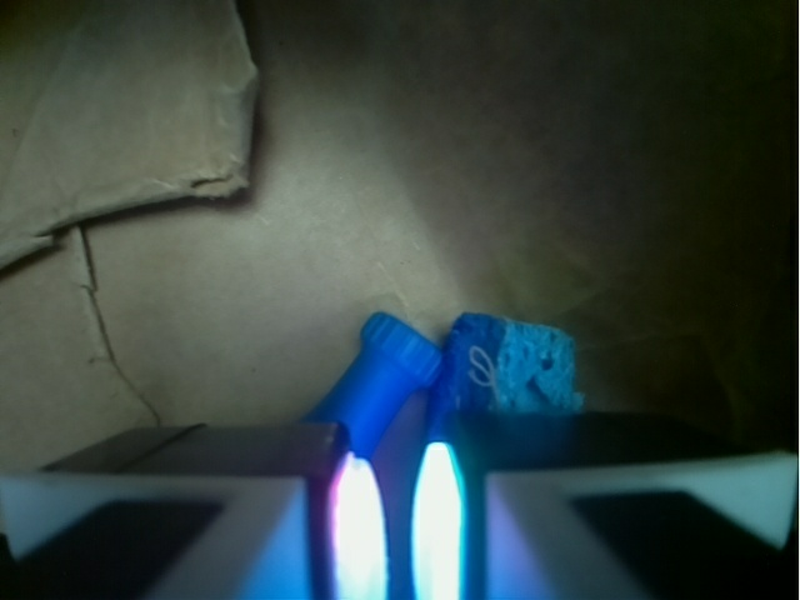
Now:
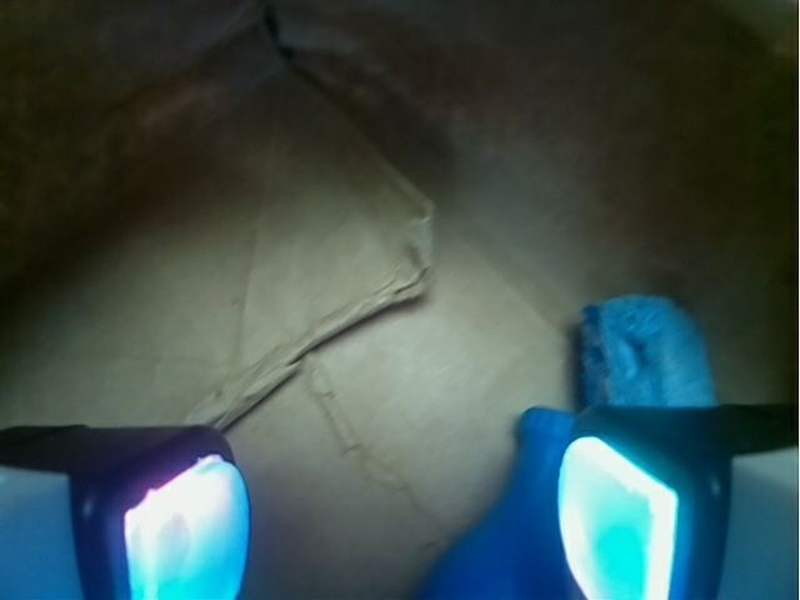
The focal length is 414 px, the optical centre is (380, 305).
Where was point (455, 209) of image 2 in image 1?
[331, 88]
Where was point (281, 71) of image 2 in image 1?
out of view
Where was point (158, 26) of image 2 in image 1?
out of view
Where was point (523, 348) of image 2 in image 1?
[350, 302]
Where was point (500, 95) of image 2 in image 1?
out of view
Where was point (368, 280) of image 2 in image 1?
[172, 151]
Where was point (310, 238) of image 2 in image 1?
[123, 72]
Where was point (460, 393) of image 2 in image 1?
[252, 333]
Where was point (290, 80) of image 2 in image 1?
out of view
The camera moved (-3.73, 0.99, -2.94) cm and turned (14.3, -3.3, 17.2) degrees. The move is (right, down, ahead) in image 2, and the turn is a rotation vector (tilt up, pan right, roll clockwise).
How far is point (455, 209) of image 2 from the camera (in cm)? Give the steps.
In image 1: (331, 88)
Lens distortion: small
Corrected for the turn = (331, 88) rotated by (-14.3, 3.3, -17.2) degrees = (316, 224)
Shift in x = 316 - 455 = -139 px
Pixels from centre = 316 - 380 = -64 px
Depth = (focal length * move right - pixels from centre * move ahead) / shift = (414 * (-3.73) - (-64) * (-2.94)) / (-139) = (-1544.22 - 188.16) / (-139) = -1732.38 / (-139) = 12.5 cm
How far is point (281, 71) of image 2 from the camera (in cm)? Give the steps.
In image 1: out of view, so can't triangulate
Estimated depth ~ 13.5 cm
